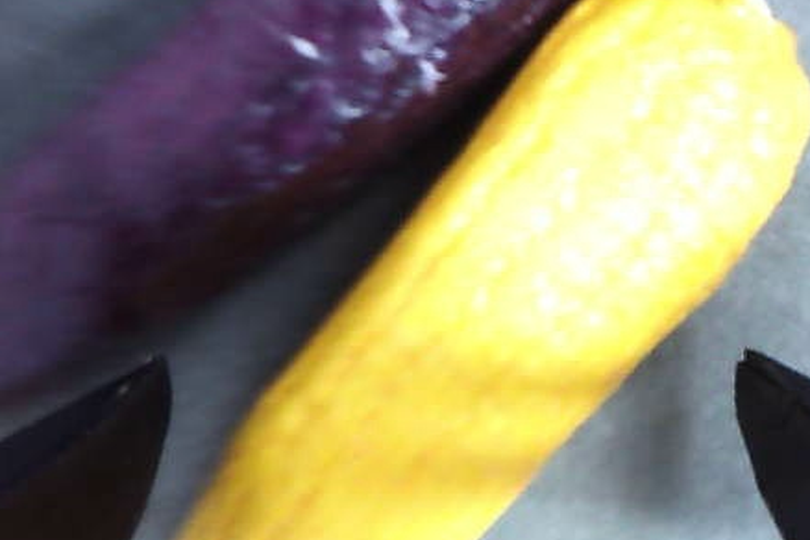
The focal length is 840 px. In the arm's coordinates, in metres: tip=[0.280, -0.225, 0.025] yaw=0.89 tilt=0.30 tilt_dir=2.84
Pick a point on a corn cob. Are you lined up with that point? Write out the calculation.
Corn cob: pixel (516, 344)
Where the gripper would land: (455, 383)
Gap right in the picture: about 0.011 m
Gap up in the picture: about 0.012 m
Picture right, in the arm's axes = (cos(yaw), sin(yaw)) = (cos(0.89), sin(0.89)) = (0.629, 0.777)
Picture up, in the arm's axes = (-sin(yaw), cos(yaw)) = (-0.777, 0.629)
Move = gap right * picture right + gap up * picture up = 0.011 * (0.629, 0.777) + 0.012 * (-0.777, 0.629) = (-0.002, 0.016) m
New position = tip + move = (0.280, -0.225) + (-0.002, 0.016) = (0.278, -0.209) m
Length of the move = sqrt((-0.002)^2 + 0.016^2) = 0.016 m
Lined up (within 0.02 m)? 0.016 < 0.02, so yes
